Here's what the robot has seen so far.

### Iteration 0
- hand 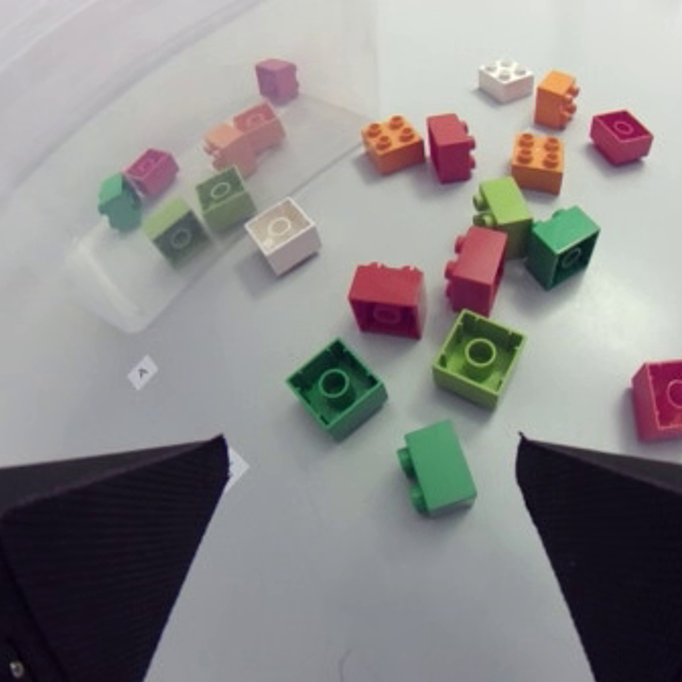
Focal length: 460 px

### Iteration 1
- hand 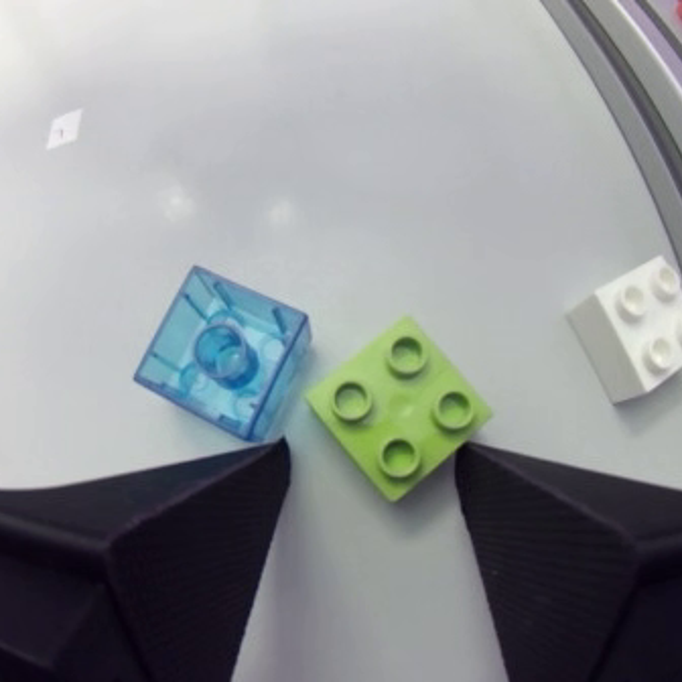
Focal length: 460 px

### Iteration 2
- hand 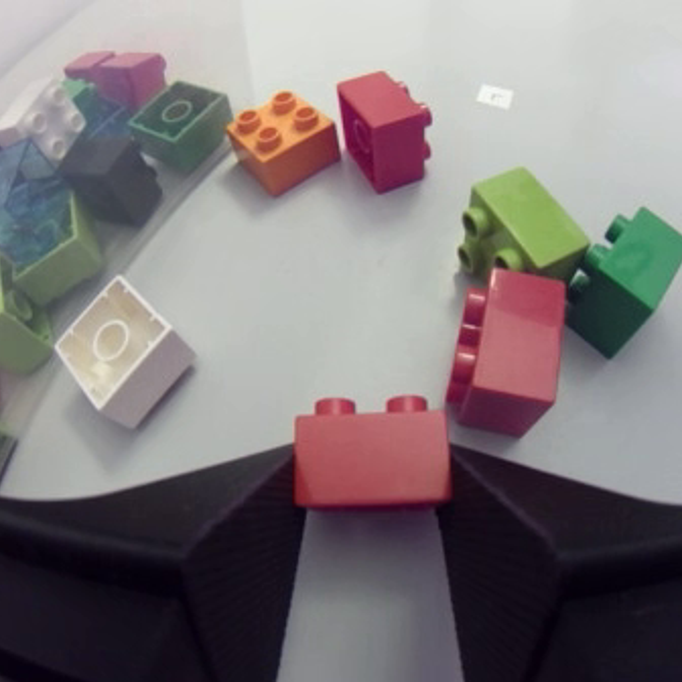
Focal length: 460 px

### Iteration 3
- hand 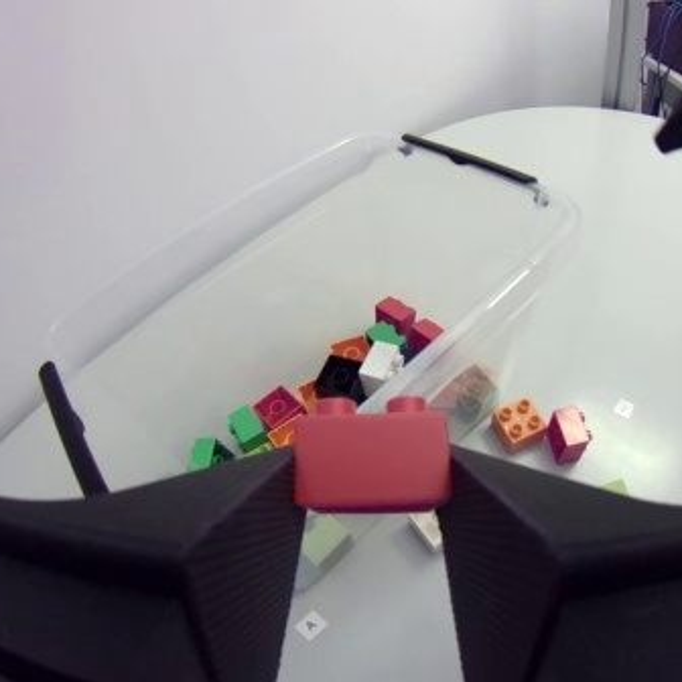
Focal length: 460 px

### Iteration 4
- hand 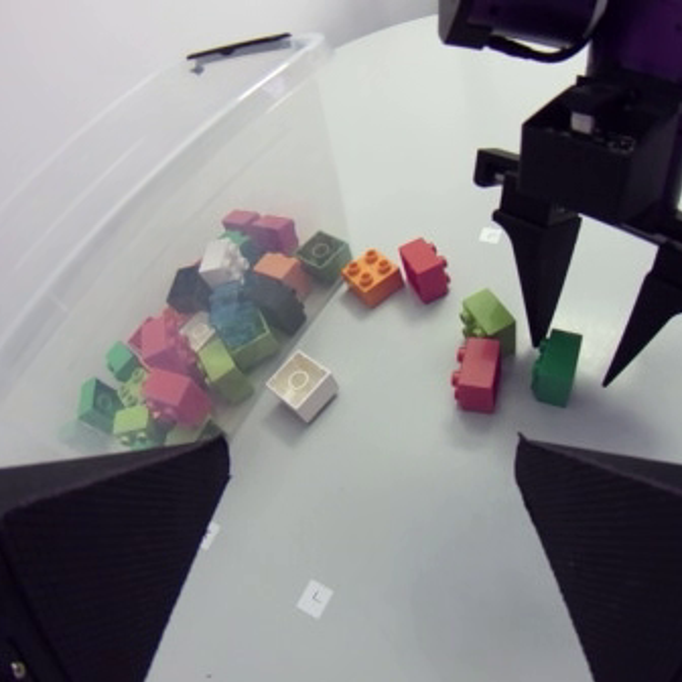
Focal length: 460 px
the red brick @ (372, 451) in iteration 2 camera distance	3.5 inches
